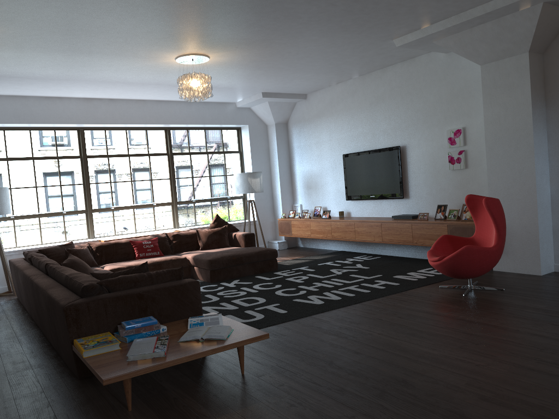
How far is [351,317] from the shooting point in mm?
4490

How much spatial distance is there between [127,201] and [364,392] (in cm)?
683

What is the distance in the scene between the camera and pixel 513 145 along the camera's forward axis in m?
5.68

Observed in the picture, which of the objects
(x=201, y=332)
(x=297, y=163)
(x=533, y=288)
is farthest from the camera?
(x=297, y=163)

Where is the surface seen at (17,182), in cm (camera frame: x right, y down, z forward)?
(-421, -43, 778)

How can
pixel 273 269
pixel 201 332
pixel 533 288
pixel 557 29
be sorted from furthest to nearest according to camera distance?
pixel 273 269 → pixel 557 29 → pixel 533 288 → pixel 201 332

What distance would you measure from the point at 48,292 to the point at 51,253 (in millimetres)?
2880

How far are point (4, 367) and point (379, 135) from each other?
19.8 feet

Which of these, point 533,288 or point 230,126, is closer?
point 533,288

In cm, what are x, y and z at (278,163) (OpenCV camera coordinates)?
(-2, -93, 981)

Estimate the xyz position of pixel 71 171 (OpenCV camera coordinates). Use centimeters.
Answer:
(-353, -64, 823)

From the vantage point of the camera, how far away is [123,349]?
3192 millimetres

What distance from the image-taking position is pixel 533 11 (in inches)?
198

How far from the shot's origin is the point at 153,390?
3166mm

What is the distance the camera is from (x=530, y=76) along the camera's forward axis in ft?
17.9

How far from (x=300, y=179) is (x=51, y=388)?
22.8ft

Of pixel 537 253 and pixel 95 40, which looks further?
pixel 537 253

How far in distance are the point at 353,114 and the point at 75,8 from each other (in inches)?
199

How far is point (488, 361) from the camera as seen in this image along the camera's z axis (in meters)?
3.18

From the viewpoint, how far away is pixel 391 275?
20.5 ft

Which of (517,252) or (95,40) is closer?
(95,40)

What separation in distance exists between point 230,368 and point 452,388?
149 centimetres

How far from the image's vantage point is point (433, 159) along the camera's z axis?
7005 mm
